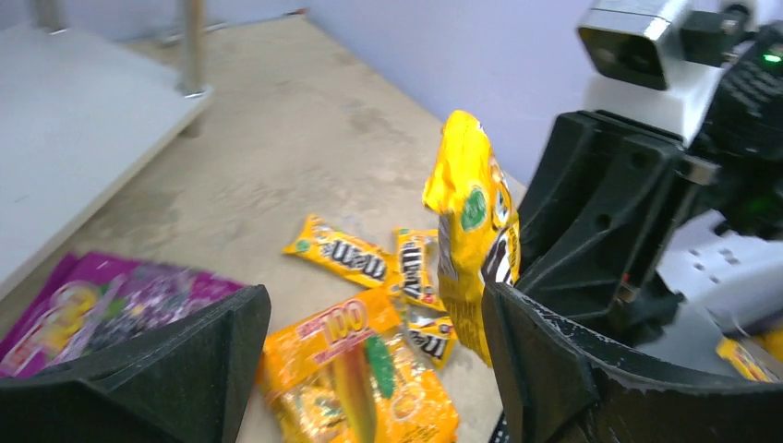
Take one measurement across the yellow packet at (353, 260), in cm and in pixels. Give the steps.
True span ≈ 11.2 cm
Edge pixels: (299, 234), (386, 277)
Span in pixels = √((386 - 299)² + (277 - 234)²) = 97 px
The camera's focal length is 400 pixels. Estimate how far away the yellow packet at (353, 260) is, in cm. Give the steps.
Depth = focal length · true span / span in pixels = 400 · 11.2 / 97 = 46.2 cm
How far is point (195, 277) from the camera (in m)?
0.34
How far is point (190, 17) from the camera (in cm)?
39.8
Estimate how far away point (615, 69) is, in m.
0.20
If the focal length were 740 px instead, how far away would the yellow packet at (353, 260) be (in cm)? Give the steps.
Depth = focal length · true span / span in pixels = 740 · 11.2 / 97 = 85.4 cm
